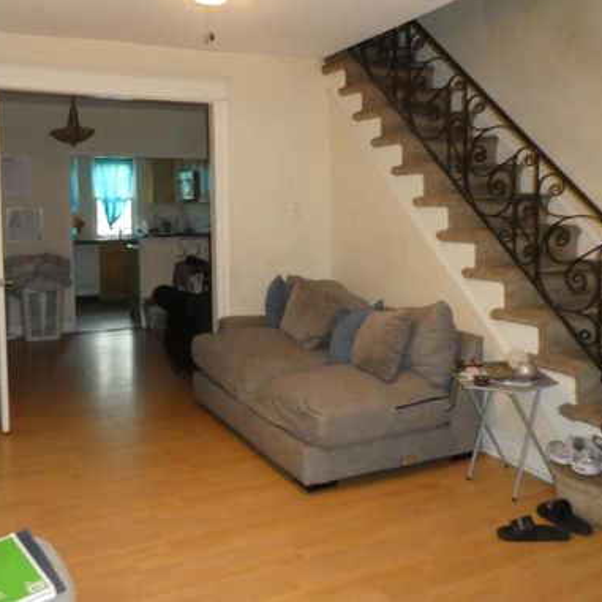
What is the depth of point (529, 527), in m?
2.62
